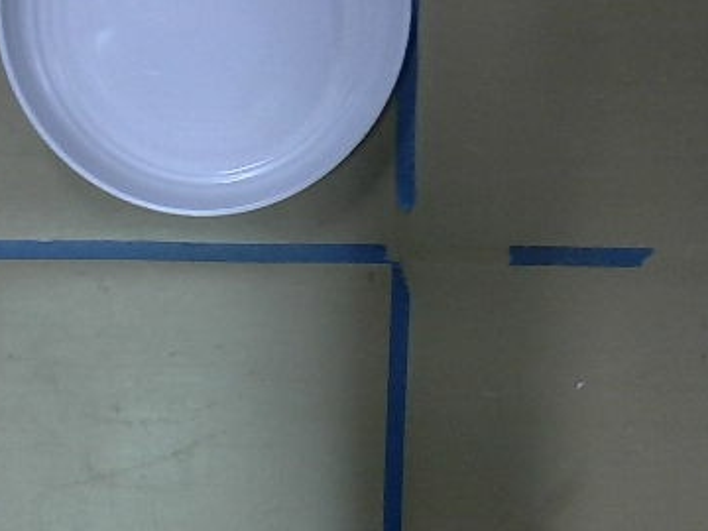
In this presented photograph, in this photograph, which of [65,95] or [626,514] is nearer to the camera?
[65,95]

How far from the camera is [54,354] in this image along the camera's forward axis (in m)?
0.473

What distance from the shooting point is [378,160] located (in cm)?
47.9

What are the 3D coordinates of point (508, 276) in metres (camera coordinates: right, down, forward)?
(0.080, 0.006, 0.489)

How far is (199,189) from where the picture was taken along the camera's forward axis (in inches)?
18.17

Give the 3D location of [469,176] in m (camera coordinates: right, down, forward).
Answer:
(0.059, -0.046, 0.483)

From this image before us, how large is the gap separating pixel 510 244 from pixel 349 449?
13.8cm

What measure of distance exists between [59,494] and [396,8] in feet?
1.011

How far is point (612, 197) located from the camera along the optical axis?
1.608 ft

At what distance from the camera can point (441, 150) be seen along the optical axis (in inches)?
18.93

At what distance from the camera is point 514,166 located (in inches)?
19.08

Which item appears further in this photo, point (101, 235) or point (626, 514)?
point (626, 514)

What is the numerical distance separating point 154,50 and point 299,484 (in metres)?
0.241

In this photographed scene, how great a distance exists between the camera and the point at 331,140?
0.463 metres

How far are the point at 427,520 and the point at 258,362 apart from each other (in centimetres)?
12.8

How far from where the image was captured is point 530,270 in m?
0.490

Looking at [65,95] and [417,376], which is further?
[417,376]

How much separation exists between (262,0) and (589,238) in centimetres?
20.7

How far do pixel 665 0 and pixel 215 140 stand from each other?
23.6 cm

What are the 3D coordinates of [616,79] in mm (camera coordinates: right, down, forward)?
(132, -93, 485)

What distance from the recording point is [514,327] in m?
0.491
